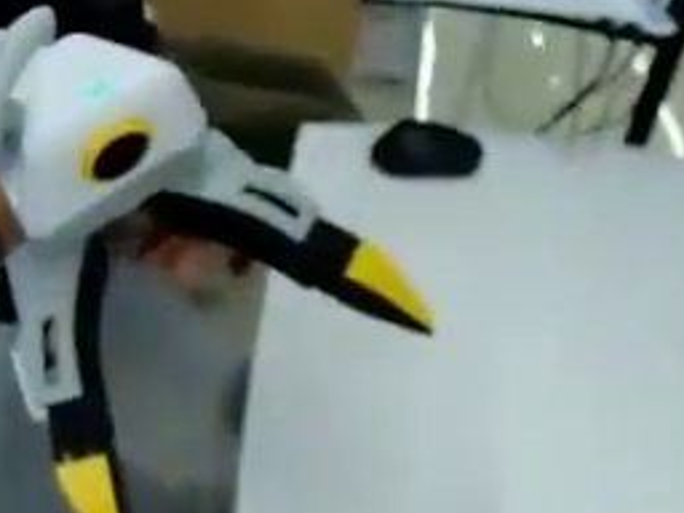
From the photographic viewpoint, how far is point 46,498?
23.5 centimetres

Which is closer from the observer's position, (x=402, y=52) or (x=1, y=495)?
(x=1, y=495)

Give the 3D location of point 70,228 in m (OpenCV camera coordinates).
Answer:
(-0.100, -0.016, 0.194)

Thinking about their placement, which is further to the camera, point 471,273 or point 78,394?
point 471,273

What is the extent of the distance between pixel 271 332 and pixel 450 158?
227mm

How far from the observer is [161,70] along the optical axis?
0.577ft

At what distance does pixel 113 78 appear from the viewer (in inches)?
6.66

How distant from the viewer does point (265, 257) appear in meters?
0.25

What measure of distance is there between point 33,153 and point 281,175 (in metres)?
0.11

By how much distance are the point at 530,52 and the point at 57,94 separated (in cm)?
258.4

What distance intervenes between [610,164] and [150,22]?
795 millimetres

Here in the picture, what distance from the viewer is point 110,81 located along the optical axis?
0.553 ft

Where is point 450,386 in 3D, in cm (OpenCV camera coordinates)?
(7.1, 8.4, 35.9)

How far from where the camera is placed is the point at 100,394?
19.8 centimetres

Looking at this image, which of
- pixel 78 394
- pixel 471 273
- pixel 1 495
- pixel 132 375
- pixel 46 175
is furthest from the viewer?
pixel 471 273

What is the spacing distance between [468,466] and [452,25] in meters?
2.52

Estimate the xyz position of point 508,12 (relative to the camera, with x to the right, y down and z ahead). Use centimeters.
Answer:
(13.5, -22.9, 46.5)

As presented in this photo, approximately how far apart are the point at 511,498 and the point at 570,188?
0.31 m

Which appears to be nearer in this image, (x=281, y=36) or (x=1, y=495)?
(x=1, y=495)

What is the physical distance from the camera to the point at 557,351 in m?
0.37

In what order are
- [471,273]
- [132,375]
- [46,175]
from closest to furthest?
[46,175], [132,375], [471,273]

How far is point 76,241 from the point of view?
208 mm

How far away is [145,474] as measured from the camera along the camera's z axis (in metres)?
0.29
